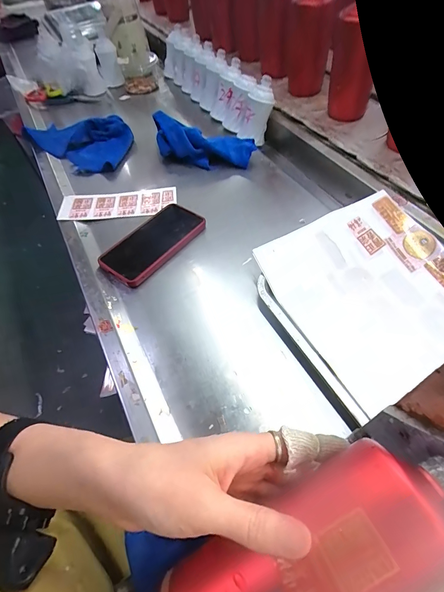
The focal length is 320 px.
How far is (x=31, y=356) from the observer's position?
1204 millimetres

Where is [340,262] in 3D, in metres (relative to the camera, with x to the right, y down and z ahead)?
(0.165, -0.047, 0.447)

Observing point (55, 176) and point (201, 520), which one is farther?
point (55, 176)

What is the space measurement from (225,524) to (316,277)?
328 mm

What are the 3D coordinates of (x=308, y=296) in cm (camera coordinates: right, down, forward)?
(11.8, 0.0, 43.7)

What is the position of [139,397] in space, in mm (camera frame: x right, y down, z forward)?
(-93, 113, 359)

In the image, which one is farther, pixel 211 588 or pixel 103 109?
pixel 103 109

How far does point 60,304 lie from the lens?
1.177 metres

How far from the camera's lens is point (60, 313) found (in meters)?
1.169

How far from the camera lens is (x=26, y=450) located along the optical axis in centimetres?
23.1

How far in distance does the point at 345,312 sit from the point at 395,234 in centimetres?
14.2

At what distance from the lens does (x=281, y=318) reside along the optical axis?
397 mm

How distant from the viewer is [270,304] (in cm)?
40.9

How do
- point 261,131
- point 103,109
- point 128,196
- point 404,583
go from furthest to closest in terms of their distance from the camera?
point 103,109 → point 261,131 → point 128,196 → point 404,583

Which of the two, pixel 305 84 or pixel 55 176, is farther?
pixel 305 84

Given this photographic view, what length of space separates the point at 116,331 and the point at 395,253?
0.398 metres

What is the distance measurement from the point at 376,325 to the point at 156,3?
1699 mm

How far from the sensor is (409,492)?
0.636 ft

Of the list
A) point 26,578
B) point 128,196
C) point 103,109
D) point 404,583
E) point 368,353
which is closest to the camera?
point 404,583

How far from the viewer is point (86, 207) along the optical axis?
56.7cm

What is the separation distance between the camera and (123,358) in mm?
389

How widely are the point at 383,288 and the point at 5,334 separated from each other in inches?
51.15

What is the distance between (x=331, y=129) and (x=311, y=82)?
18.8 cm
